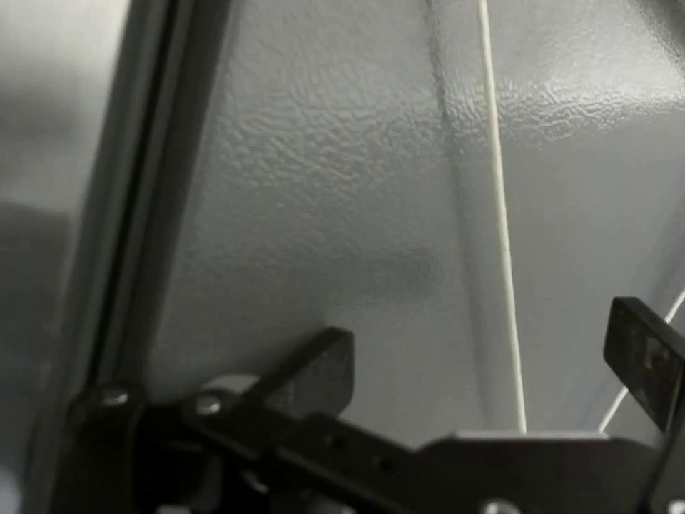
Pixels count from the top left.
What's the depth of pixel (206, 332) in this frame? Looks like 12.4 centimetres.
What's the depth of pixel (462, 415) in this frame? Looks like 18.4 centimetres.
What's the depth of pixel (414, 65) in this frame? Looks like 14.2 centimetres.
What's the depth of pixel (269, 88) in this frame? Looks like 12.0 centimetres.
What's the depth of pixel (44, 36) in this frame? Looks like 9.2 centimetres.
